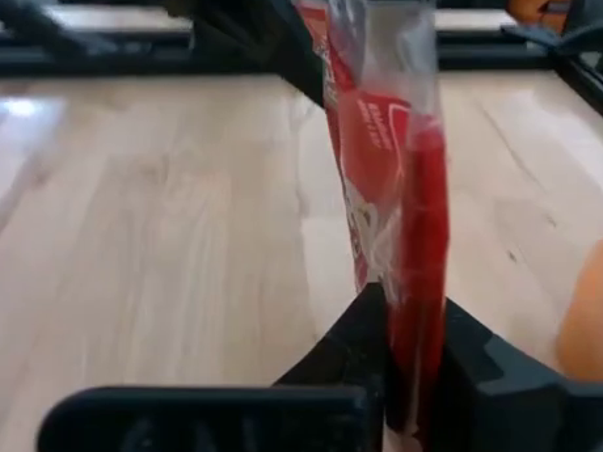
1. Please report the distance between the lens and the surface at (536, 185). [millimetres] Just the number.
308
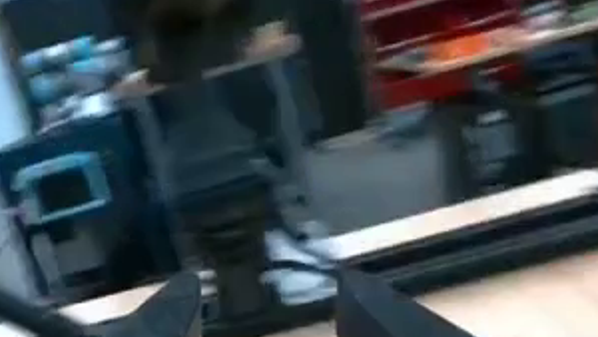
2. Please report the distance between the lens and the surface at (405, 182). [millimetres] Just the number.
3306
